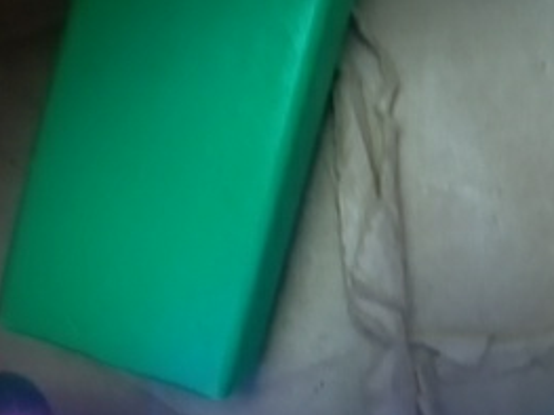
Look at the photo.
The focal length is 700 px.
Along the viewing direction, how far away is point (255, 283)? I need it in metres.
About 0.090 meters
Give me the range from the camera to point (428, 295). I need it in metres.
About 0.107 meters
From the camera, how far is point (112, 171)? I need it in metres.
About 0.093 meters
